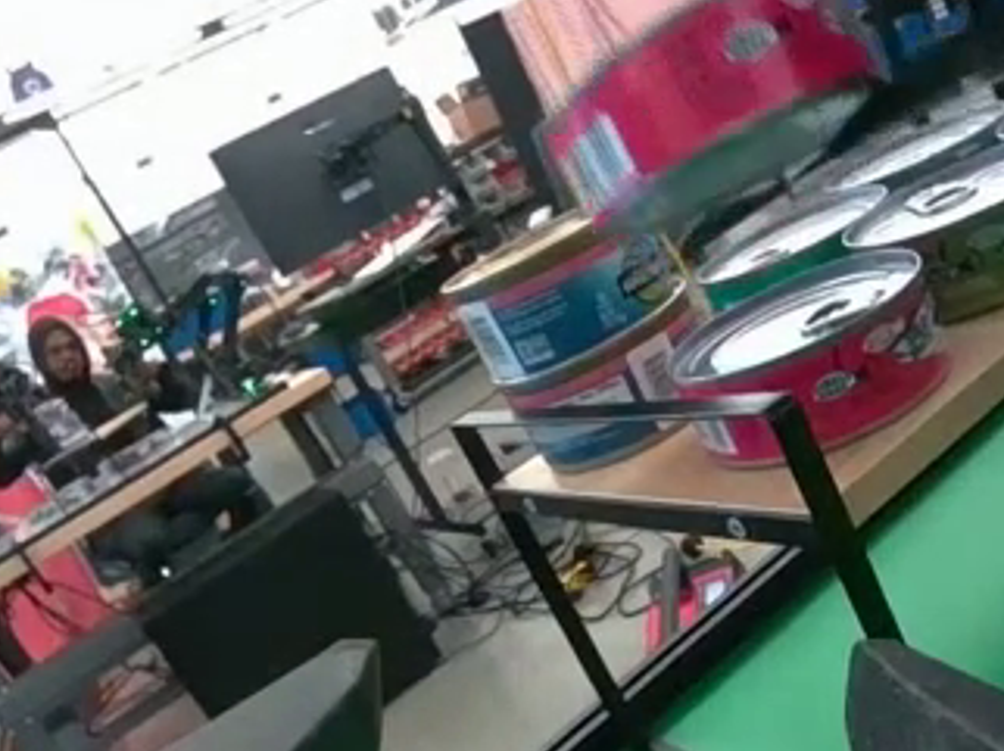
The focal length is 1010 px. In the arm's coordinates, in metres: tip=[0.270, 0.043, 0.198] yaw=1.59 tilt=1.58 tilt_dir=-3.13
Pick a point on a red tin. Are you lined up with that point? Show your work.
Red tin: pixel (721, 98)
Where the gripper would land, going straight down: below the picture
Offset right in the picture ~ 0.058 m
Offset up in the picture ~ 0.147 m
Picture right, in the arm's axes = (cos(yaw), sin(yaw)) = (cos(1.59), sin(1.59)) = (-0.019, 1.000)
Picture up, in the arm's axes = (-sin(yaw), cos(yaw)) = (-1.000, -0.019)
Move = offset right * picture right + offset up * picture up = 0.058 * (-0.019, 1.000) + 0.147 * (-1.000, -0.019) = (-0.148, 0.055) m
New position = tip + move = (0.270, 0.043) + (-0.148, 0.055) = (0.122, 0.098) m
Distance to move = sqrt((-0.148)**2 + 0.055**2) = 0.158 m
Lined up (within 0.02 m)? 0.158 >= 0.02, so no
